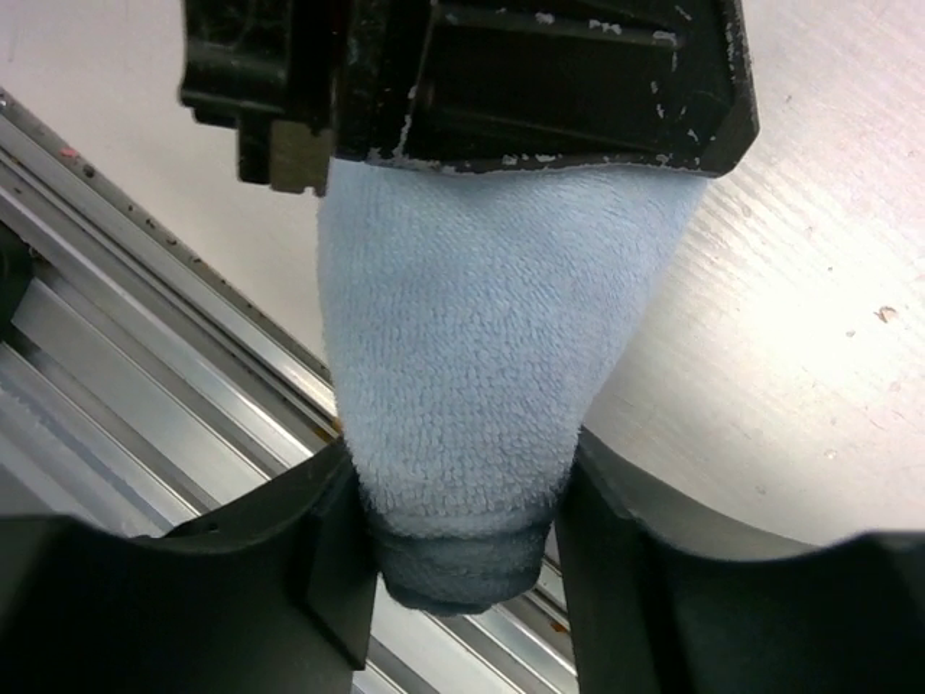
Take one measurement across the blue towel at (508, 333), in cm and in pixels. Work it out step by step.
True span ≈ 8.3 cm
Opposite edges: (504, 599), (512, 174)
Span in pixels = √((512 - 504)² + (599 - 174)²) = 425 px
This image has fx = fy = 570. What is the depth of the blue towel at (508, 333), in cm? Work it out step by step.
Distance = focal length × true span / span in pixels = 570 × 8.3 / 425 = 11.1 cm
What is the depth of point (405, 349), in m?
0.103
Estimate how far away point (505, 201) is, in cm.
10.2
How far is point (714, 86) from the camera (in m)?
0.101
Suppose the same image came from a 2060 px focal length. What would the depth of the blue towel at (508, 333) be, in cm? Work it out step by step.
Distance = focal length × true span / span in pixels = 2060 × 8.3 / 425 = 40.2 cm
